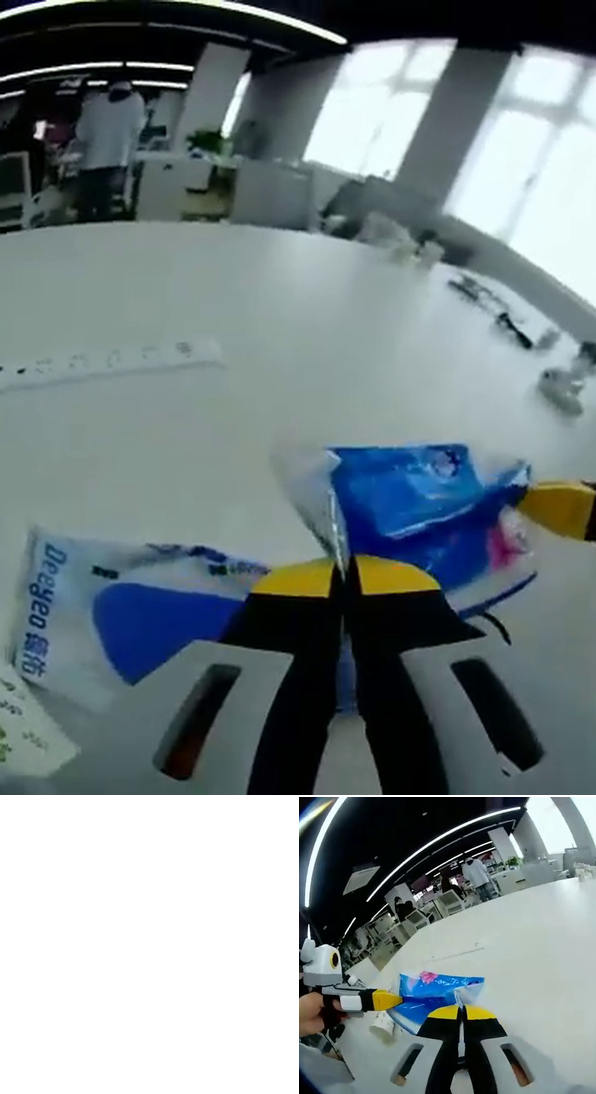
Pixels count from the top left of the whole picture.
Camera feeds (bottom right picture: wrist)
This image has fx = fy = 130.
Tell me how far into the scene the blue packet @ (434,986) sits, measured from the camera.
164 millimetres, roughly.
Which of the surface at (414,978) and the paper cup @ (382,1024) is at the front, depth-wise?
Pretty sure it's the surface at (414,978).
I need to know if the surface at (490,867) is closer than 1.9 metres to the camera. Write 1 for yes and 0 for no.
0
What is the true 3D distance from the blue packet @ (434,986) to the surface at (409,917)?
3010 millimetres
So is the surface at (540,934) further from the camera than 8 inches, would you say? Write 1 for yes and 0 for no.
1
